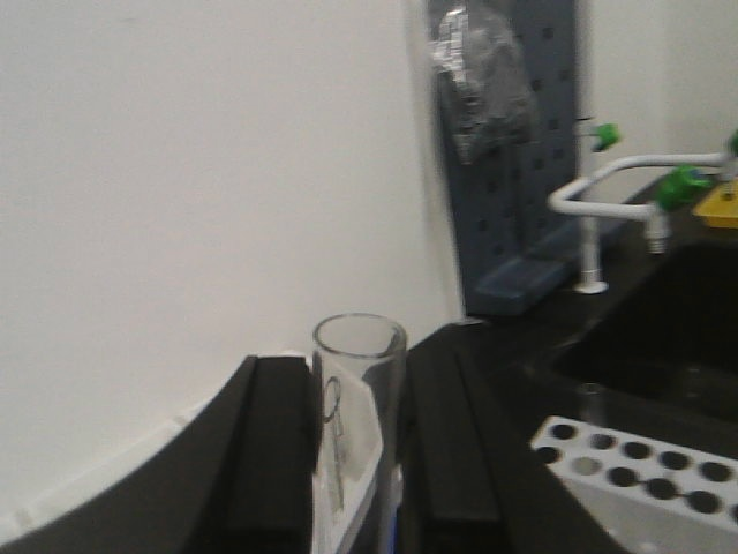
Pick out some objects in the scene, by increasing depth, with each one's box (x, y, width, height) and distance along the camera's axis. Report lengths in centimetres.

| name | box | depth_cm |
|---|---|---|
| crumpled clear plastic bag | [429, 0, 108, 164] | 81.6 |
| white lab faucet | [548, 149, 188, 145] | 84.1 |
| dark gray pegboard | [439, 0, 139, 315] | 102.7 |
| black sink | [552, 244, 186, 180] | 105.8 |
| yellow plastic object | [693, 180, 45, 49] | 113.0 |

